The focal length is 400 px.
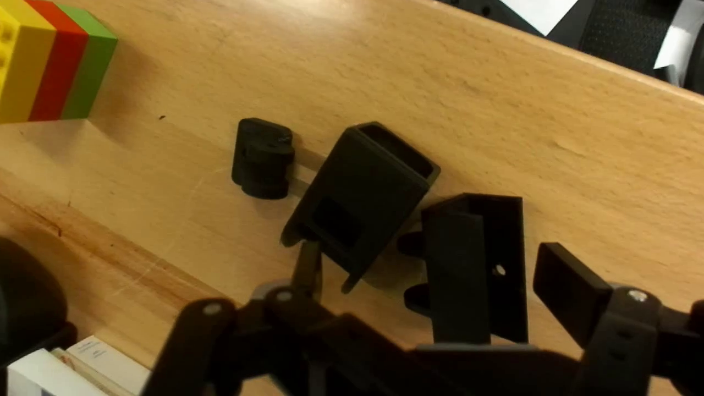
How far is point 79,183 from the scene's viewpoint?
295 millimetres

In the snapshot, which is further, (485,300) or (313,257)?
(485,300)

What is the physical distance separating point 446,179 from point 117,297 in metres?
0.268

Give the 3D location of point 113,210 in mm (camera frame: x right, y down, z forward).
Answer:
(-174, 7, 291)

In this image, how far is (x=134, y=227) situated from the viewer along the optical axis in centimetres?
28.9

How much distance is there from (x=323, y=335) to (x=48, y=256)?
33.8 cm

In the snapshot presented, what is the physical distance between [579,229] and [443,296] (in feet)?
0.246

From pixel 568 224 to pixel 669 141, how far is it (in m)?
0.054

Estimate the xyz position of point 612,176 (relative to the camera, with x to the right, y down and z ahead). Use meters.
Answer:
(0.119, -0.011, 0.186)

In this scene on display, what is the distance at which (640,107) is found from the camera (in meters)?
0.176

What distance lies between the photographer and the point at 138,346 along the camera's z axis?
32.2 centimetres

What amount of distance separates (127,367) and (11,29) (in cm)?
24.4

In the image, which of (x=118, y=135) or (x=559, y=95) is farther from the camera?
(x=118, y=135)

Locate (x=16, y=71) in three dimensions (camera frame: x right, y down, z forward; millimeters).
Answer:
(-181, -69, 216)

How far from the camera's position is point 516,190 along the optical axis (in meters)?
0.201

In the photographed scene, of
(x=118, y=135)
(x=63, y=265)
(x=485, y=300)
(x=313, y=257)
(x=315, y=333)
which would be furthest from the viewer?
(x=63, y=265)

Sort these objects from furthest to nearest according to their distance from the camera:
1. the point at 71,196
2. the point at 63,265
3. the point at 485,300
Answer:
the point at 63,265, the point at 71,196, the point at 485,300

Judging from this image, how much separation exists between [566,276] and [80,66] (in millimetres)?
283

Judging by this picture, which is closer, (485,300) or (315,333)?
(315,333)

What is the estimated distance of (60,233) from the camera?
315 mm

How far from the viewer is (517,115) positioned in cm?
19.2

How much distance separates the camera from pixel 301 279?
12.7 centimetres

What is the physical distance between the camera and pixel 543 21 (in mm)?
381
